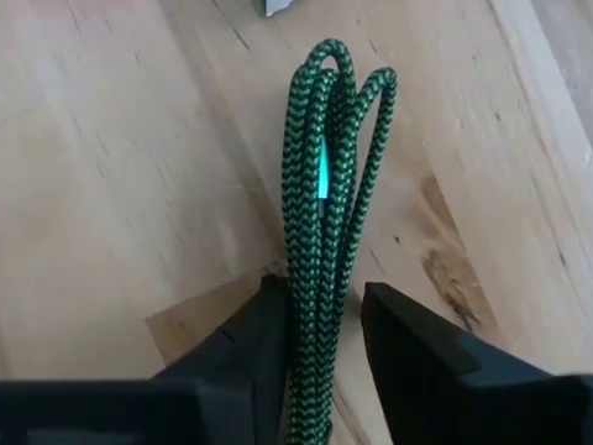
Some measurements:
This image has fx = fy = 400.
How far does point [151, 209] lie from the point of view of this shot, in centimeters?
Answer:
Approximately 10.6 cm.
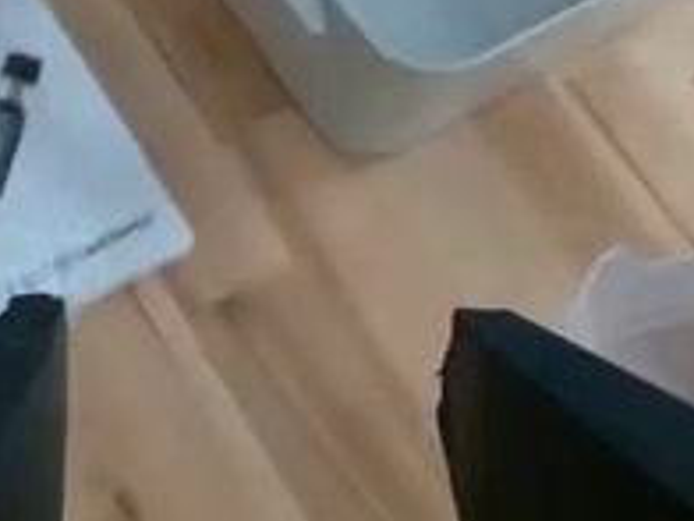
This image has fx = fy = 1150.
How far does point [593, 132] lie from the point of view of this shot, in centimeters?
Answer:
Approximately 45.1 cm.
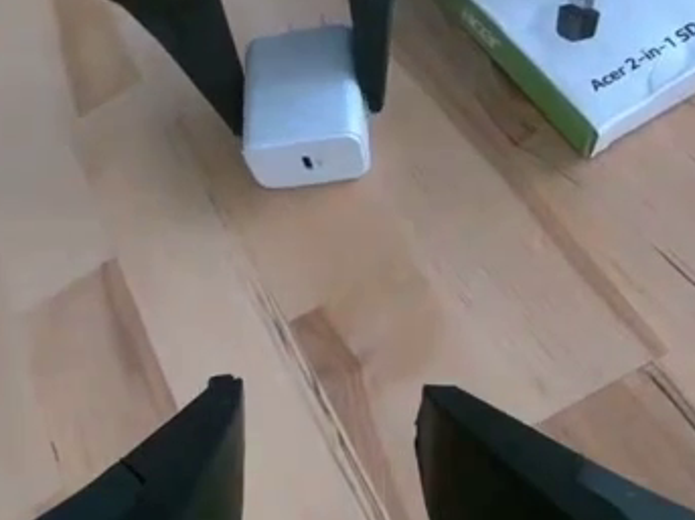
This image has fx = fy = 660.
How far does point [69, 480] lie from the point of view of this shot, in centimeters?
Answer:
Approximately 19.9 cm.
